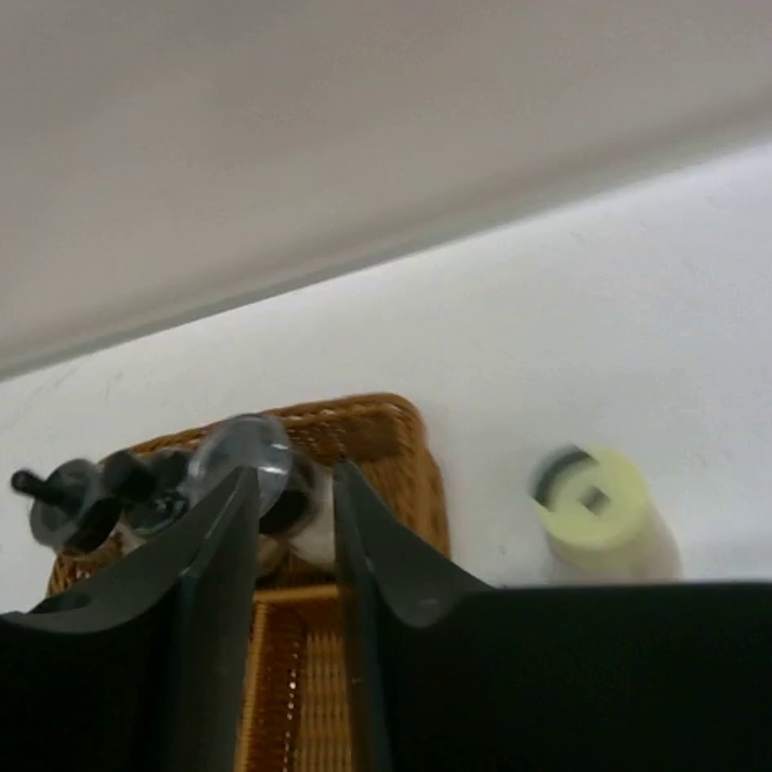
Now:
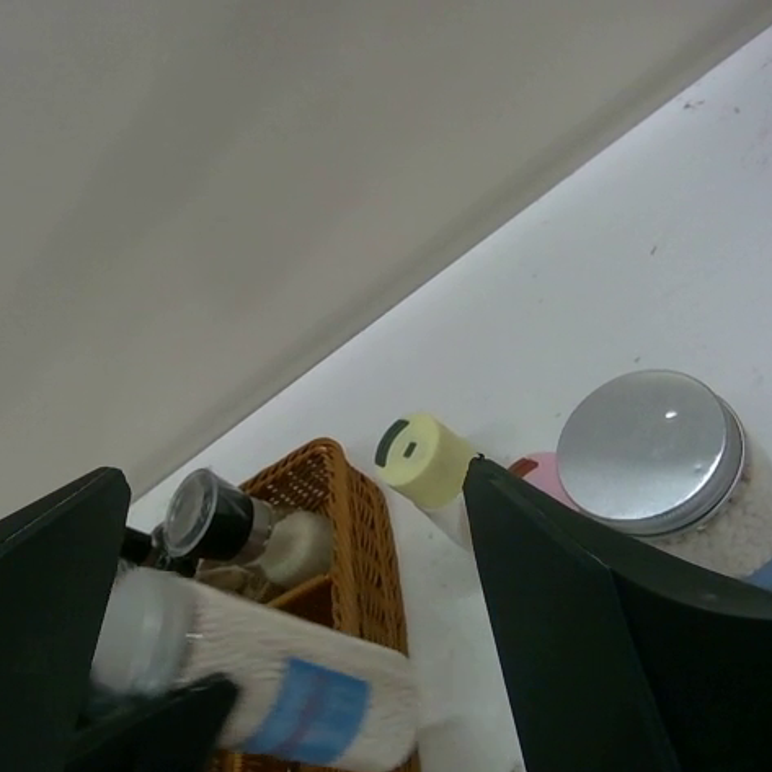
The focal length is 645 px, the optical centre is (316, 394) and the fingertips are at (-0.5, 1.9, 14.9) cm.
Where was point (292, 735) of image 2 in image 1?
out of view
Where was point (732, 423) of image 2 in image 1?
out of view
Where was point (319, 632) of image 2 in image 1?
out of view
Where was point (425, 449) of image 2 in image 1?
[624, 510]
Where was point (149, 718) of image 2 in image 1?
out of view
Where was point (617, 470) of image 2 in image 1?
out of view
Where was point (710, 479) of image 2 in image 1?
out of view
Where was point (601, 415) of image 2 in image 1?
out of view
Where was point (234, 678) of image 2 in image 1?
out of view
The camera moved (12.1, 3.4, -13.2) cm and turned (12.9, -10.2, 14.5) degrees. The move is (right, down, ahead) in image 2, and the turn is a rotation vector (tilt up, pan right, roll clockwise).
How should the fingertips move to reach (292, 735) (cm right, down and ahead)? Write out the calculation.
Same point in image 1: out of view, so can't triangulate
Estimated depth ≈ 24.4 cm
Right of the camera ≈ -0.9 cm
Down from the camera ≈ 13.1 cm
Offset = (right, down, depth) - fingertips = (-0.9, 13.1, 24.4) - (-0.5, 1.9, 14.9) = (-0.4, 11.2, 9.5) cm
Between the fingers? no
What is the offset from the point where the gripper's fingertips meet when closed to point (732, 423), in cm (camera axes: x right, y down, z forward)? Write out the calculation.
Same point in image 1: out of view, so can't triangulate
Estimated depth ≈ 19.5 cm
Right of the camera ≈ 12.8 cm
Down from the camera ≈ 0.9 cm
Offset = (right, down, depth) - fingertips = (12.8, 0.9, 19.5) - (-0.5, 1.9, 14.9) = (13.3, -1.0, 4.6) cm
Between the fingers? no
